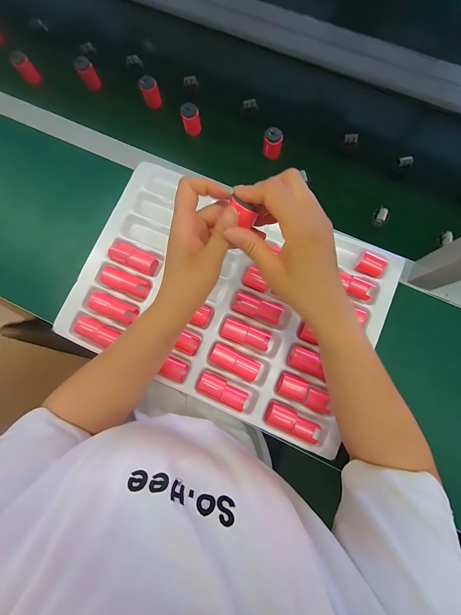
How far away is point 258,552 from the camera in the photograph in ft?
0.67

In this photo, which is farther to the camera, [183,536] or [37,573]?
[183,536]

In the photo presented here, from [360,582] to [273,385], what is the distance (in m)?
0.21

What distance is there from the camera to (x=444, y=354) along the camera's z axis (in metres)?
0.56

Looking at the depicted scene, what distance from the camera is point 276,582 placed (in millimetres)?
191

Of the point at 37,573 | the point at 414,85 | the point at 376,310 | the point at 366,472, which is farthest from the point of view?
the point at 414,85

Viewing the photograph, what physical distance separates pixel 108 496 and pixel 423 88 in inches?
30.76

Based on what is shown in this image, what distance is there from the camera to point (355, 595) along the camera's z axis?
0.20 m

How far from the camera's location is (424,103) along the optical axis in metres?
0.52

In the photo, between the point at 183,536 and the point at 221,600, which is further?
the point at 183,536

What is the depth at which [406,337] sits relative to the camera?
2.157 feet

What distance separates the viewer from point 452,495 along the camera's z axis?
0.44 metres

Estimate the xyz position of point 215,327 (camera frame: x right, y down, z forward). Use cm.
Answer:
(-2.3, 3.0, 41.5)

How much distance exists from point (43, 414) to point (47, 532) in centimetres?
15.4

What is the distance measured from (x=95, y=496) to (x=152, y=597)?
0.237 ft

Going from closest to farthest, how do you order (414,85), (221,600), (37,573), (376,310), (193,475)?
(37,573), (221,600), (193,475), (376,310), (414,85)

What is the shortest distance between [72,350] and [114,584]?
392mm

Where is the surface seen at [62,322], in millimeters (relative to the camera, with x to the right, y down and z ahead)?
(-259, 23, 417)

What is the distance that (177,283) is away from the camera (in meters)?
0.26

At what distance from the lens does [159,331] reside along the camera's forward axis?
27.7 cm

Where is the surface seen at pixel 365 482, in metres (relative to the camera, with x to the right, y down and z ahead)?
(0.141, 0.183, 0.281)

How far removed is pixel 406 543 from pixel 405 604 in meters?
0.04

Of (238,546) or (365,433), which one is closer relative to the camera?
(238,546)
